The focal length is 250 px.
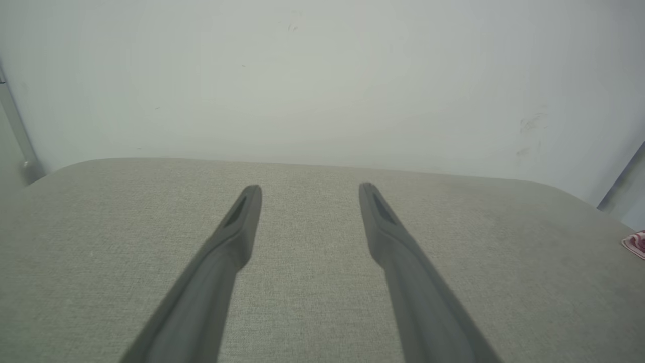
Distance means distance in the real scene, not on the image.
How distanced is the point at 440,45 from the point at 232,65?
1.649 feet

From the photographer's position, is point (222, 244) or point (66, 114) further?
point (66, 114)

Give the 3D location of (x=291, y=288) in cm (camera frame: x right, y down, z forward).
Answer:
(-3.1, 11.2, 23.5)

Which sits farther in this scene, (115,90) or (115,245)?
(115,90)

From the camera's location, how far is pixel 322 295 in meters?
0.234

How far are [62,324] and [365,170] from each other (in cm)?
46.3

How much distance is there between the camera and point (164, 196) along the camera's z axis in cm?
33.8

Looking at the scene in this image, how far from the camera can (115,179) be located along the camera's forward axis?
1.211 feet

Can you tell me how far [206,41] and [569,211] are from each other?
32.34 inches

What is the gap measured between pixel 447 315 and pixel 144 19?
27.63 inches

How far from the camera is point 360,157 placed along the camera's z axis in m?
0.708

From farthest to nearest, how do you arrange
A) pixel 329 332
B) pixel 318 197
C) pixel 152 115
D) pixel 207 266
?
pixel 152 115
pixel 318 197
pixel 329 332
pixel 207 266

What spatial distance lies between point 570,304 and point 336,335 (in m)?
0.270

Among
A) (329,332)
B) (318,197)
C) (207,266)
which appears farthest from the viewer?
(318,197)

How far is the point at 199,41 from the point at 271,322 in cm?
57.6

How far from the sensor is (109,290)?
0.208 m

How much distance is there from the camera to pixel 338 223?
12.92 inches

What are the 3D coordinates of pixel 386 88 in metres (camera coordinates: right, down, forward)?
(0.161, -0.211, 0.630)

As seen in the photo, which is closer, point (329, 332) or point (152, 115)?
point (329, 332)

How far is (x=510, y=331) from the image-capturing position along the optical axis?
225mm

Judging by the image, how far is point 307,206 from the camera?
0.354 meters

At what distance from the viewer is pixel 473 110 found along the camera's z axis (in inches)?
27.06

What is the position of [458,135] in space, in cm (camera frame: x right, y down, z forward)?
(39.6, -10.3, 71.9)
